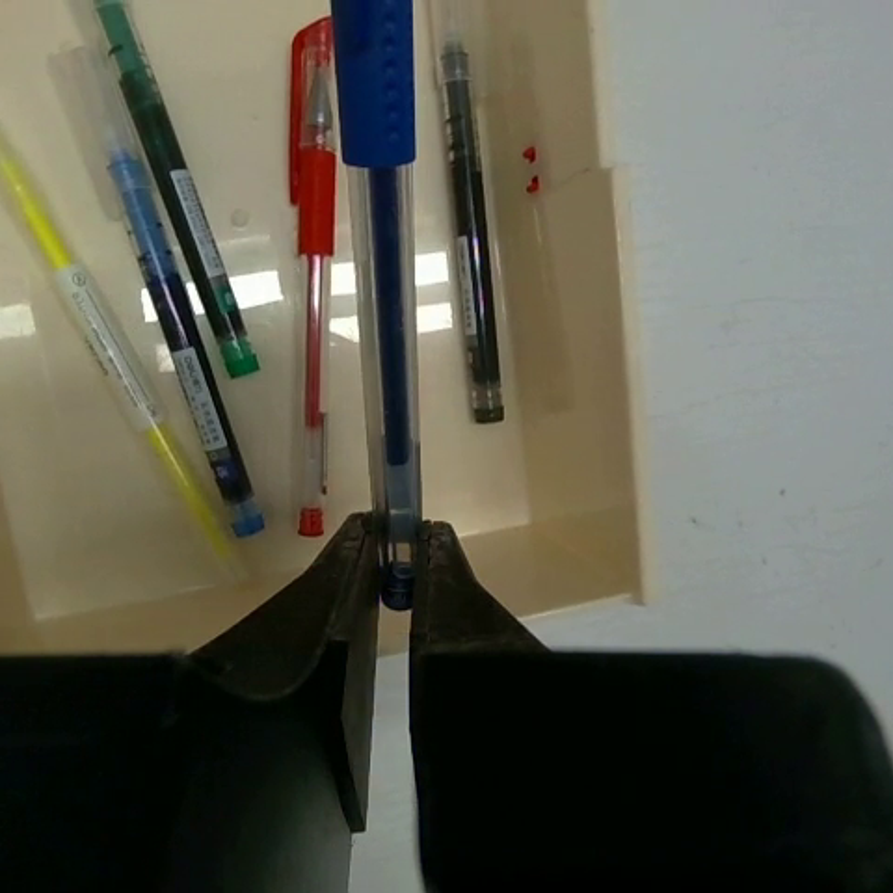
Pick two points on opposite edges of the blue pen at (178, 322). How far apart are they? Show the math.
Physical span ≈ 14.3 cm
Opposite edges: (72, 50), (259, 529)
Span in the image = √((259 - 72)² + (529 - 50)²) = 514 px
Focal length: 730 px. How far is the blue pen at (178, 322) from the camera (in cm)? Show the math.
Distance from the camera = focal length × physical span / span in the image = 730 × 14.3 / 514 = 20.3 cm
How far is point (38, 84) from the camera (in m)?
0.196
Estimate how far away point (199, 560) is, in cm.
22.5
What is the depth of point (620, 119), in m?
0.236
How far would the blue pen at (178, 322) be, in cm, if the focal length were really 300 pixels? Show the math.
Distance from the camera = focal length × physical span / span in the image = 300 × 14.3 / 514 = 8.3 cm
